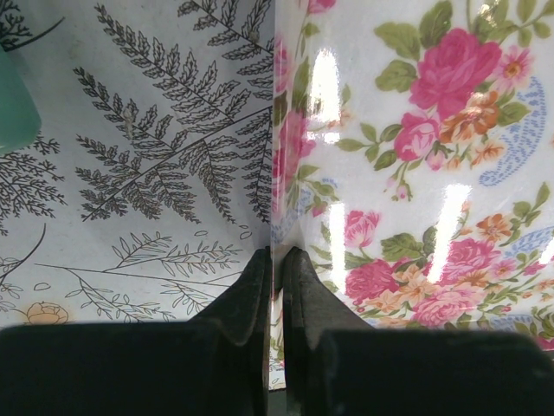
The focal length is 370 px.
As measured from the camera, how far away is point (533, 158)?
128 millimetres

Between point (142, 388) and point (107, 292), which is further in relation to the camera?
point (107, 292)

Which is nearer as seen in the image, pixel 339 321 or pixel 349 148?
pixel 339 321

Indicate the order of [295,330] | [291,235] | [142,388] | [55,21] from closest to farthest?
[142,388] → [295,330] → [55,21] → [291,235]

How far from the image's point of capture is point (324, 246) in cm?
14.7

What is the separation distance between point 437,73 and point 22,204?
0.14m

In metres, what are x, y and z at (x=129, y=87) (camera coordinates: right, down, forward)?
(-0.042, -0.034, 0.106)

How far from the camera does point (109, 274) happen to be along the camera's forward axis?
152 mm

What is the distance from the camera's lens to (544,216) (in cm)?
14.6

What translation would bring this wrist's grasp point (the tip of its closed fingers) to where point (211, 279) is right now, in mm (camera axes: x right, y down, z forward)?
(-30, 10, 10)

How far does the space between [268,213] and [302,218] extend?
13mm

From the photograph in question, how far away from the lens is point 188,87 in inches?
4.24

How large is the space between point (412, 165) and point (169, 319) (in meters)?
0.13

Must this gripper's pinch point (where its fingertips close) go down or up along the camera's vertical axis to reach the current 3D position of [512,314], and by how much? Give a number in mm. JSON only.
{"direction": "down", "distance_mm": 35}

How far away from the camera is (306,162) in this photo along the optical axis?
123mm

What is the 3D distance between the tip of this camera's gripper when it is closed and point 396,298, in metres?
0.06

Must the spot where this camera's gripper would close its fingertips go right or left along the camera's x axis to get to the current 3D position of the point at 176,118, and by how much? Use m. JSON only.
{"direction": "left", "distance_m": 0.033}

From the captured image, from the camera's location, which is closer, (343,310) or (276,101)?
(343,310)

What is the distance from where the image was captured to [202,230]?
0.14 m

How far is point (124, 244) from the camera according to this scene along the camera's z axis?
14.3 centimetres

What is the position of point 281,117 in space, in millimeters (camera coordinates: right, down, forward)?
(1, -26, 108)

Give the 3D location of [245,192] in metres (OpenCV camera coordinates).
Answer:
(-0.011, -0.005, 0.132)

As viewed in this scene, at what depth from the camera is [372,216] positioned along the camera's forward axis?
139 millimetres

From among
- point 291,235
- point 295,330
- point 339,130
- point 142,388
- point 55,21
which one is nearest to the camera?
point 142,388

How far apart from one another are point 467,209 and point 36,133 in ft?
0.47

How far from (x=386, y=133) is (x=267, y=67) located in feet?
0.14

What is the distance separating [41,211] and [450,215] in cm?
14.9
